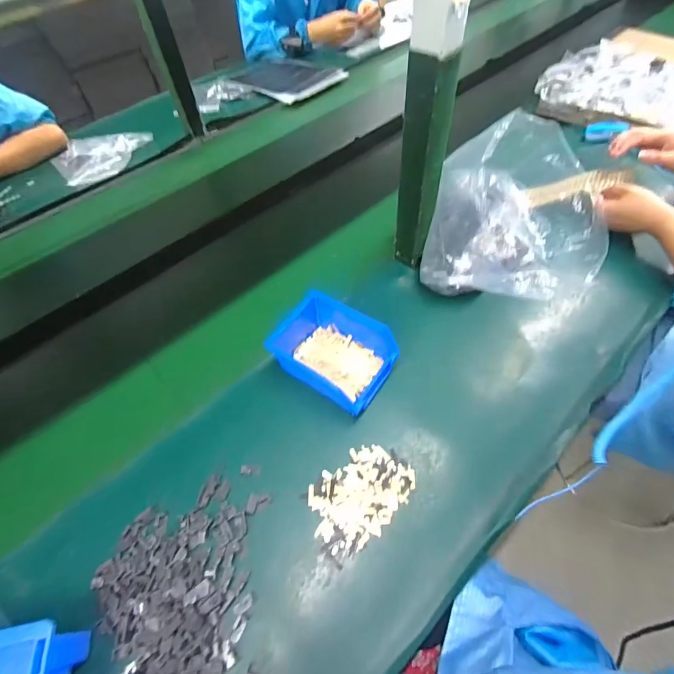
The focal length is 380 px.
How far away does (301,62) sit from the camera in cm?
117.4

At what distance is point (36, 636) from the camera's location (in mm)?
322

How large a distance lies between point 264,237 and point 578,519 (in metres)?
1.22

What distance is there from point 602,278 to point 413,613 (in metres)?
0.55

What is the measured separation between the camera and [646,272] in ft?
1.93

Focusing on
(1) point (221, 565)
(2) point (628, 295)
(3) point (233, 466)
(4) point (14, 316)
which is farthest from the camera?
(4) point (14, 316)

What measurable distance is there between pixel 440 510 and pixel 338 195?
28.10 inches

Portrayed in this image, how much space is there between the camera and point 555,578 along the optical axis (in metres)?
1.15

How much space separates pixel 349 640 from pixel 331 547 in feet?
0.27

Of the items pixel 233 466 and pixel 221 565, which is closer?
pixel 221 565

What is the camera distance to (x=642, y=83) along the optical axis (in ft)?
2.71

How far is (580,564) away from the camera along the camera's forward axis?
111.9 centimetres

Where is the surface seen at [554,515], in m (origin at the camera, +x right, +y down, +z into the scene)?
(0.681, 0.559, 1.179)

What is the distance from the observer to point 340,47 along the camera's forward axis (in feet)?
4.02

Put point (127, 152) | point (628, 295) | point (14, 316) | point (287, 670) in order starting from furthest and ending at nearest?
point (127, 152) > point (14, 316) > point (628, 295) > point (287, 670)

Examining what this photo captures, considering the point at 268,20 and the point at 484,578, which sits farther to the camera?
the point at 268,20

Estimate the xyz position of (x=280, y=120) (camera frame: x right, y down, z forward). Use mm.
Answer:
(-151, -580, 1010)

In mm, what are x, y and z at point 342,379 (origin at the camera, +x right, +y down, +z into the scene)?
(7, 57, 502)

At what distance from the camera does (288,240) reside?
2.876 feet

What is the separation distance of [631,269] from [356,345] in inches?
18.08

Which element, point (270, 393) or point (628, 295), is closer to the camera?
point (270, 393)

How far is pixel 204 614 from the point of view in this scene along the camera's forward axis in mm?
371

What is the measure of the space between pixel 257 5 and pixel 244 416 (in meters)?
1.33
